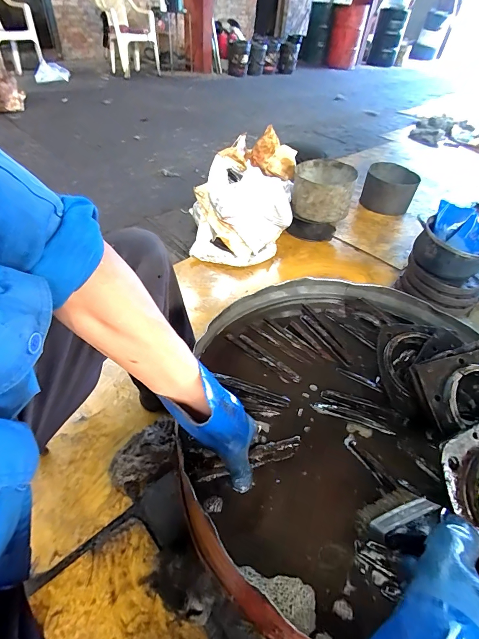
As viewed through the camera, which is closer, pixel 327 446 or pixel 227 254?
pixel 327 446

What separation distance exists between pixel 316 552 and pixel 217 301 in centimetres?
96.0

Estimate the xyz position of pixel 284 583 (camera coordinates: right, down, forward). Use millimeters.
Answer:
(52, 301, 392)

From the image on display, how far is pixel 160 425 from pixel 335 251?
3.760 ft

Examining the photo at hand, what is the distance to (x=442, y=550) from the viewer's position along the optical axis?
0.237 metres

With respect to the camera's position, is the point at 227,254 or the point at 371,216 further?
the point at 371,216

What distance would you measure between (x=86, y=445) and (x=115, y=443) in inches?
2.69

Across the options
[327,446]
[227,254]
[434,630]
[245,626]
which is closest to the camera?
[434,630]

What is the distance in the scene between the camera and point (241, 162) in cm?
159.3

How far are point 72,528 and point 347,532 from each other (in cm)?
62.0

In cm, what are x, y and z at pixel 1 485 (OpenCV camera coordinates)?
(-16.4, 11.3, 23.4)

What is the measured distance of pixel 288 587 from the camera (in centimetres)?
38.9

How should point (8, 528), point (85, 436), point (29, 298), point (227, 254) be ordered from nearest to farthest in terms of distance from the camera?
point (29, 298) < point (8, 528) < point (85, 436) < point (227, 254)

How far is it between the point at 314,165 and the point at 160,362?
4.945 ft

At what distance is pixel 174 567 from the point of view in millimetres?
648

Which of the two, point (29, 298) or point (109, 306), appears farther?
point (109, 306)

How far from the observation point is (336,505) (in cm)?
45.4

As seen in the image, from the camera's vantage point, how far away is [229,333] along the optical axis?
25.36 inches

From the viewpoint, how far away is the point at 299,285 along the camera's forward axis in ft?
2.376

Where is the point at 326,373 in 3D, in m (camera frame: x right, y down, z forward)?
(0.156, 0.096, 0.599)

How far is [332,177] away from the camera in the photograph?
1566 mm

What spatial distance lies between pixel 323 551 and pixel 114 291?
1.301 ft

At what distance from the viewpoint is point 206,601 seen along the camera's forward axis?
62.0 centimetres
